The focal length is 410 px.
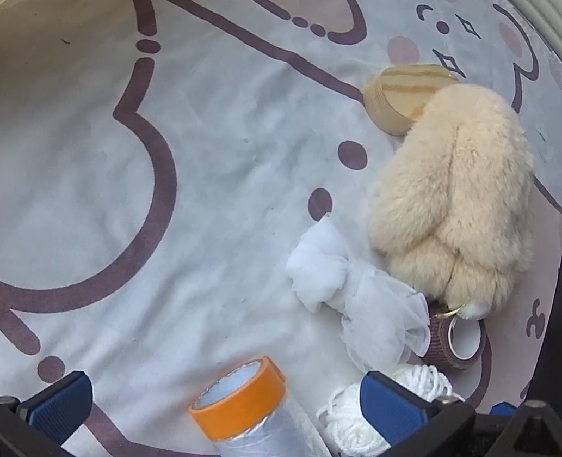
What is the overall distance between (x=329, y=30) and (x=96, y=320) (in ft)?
0.842

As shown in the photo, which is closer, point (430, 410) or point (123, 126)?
point (430, 410)

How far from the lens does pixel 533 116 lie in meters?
0.382

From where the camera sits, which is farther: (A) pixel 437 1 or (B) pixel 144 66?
(A) pixel 437 1

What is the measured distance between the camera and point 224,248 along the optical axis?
209 millimetres

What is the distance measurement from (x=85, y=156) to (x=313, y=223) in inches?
5.17

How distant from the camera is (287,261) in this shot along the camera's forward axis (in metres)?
0.220

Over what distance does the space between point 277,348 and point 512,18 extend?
530mm

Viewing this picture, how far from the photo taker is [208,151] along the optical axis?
8.69 inches

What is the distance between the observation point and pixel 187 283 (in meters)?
0.198

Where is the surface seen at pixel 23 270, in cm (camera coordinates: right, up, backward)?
(-12.5, -1.8, -17.0)

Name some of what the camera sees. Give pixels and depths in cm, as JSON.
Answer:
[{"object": "orange-capped roll", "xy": [254, 418], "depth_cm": 15.6}]

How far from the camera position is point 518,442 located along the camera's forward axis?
7.1 centimetres

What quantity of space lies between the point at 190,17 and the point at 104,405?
0.798ft

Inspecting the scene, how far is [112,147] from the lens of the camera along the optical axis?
7.96 inches

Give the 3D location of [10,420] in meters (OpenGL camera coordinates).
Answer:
(-0.061, -0.042, -0.069)

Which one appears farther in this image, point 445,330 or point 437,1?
point 437,1

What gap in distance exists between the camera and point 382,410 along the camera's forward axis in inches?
4.69
